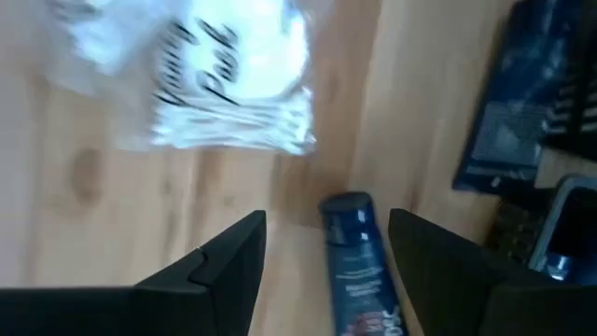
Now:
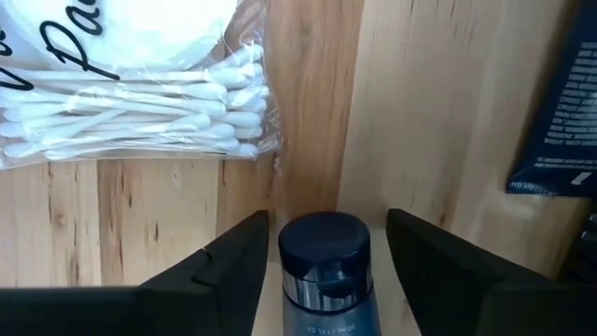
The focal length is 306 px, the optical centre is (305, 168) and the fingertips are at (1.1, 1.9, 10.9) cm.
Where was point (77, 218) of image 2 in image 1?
[180, 189]
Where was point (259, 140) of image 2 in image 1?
[303, 145]
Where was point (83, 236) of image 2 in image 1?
[181, 201]
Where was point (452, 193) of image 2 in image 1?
[419, 188]
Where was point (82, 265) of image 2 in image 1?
[178, 221]
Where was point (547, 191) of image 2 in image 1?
[476, 190]
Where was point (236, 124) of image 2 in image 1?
[292, 134]
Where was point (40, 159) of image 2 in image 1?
[170, 147]
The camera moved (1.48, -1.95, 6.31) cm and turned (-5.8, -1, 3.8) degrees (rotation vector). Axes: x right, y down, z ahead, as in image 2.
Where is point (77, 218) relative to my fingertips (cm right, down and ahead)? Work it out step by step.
Match in image 1: (180, 189)
Lens distortion: small
With the camera's turn undone = (180, 189) rotated by (5.8, 1, -3.8) degrees = (187, 166)
Parallax in x = 187 - 77 = 110 px
Pixels from centre = 187 - 305 = -118 px
Depth = (focal length × move right - pixels from centre × move ahead) / parallax = (306 × 1.48 - (-118) × 6.31) / 110 = (452.88 - (-744.58)) / 110 = 1197.46 / 110 = 10.9 cm
Right of the camera = (x - centre x) × depth / focal length = (77 - 305) × 10.9 / 306 = -8.1 cm
Down from the camera = (y - centre y) × depth / focal length = (218 - 168) × 10.9 / 306 = 1.8 cm
Offset = (right, down, depth) - fingertips = (-8.1, 1.8, 10.9) - (1.1, 1.9, 10.9) = (-9.2, -0.1, 0.0) cm
If I closed now, would that point be between the fingertips? no
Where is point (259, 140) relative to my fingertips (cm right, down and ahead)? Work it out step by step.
Match in image 1: (303, 145)
Lens distortion: small
With the camera's turn undone = (303, 145) rotated by (5.8, 1, -3.8) degrees = (306, 114)
Parallax in x = 306 - 259 = 47 px
Pixels from centre = 306 - 305 = 1 px
Depth = (focal length × move right - pixels from centre × move ahead) / parallax = (306 × 1.48 - 1 × 6.31) / 47 = (452.88 - 6.31) / 47 = 446.57 / 47 = 9.5 cm
Right of the camera = (x - centre x) × depth / focal length = (259 - 305) × 9.5 / 306 = -1.4 cm
Down from the camera = (y - centre y) × depth / focal length = (140 - 168) × 9.5 / 306 = -0.9 cm
Offset = (right, down, depth) - fingertips = (-1.4, -0.9, 9.5) - (1.1, 1.9, 10.9) = (-2.5, -2.8, -1.4) cm
If I closed now, would that point be between the fingertips? no
